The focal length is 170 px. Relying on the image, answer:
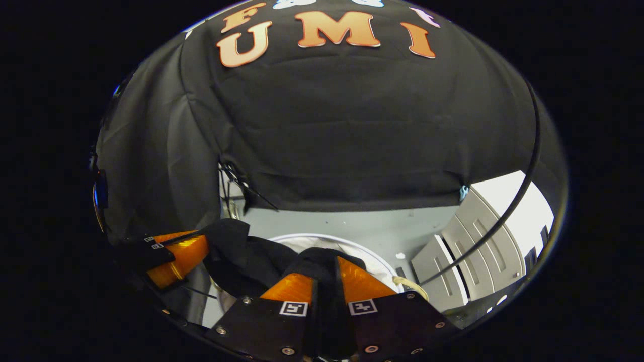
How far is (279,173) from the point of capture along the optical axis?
949 millimetres

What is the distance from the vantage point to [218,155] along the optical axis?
2.769ft

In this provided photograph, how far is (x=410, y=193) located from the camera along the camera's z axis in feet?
3.426

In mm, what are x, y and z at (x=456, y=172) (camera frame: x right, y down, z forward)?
(959, -105, 869)

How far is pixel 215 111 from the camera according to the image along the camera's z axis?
673mm

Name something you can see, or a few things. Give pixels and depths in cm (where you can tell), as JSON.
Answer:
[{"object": "pale slatted panel", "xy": [494, 257]}, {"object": "black garment", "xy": [241, 254]}, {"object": "grey floor", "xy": [352, 223], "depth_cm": 104.4}, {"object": "thin black rail", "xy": [508, 210]}]

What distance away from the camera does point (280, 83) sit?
0.578 meters

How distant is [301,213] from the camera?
1.157 meters

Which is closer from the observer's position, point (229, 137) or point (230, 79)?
point (230, 79)

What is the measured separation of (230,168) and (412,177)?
3.947 ft

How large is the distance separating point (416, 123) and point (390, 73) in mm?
327

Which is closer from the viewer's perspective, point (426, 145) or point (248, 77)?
point (248, 77)

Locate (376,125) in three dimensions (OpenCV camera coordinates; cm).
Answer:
(26.1, -33.3, 72.2)

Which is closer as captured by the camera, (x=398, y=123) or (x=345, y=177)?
(x=398, y=123)

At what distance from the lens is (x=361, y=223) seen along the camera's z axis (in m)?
1.038

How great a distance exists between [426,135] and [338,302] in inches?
37.42

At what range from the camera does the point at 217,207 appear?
0.884 metres

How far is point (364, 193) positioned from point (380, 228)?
0.952ft
